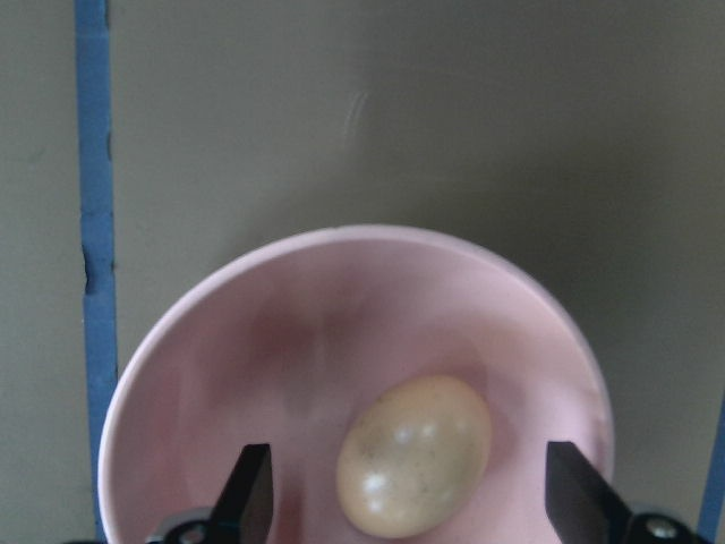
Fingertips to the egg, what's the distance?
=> 6 mm.
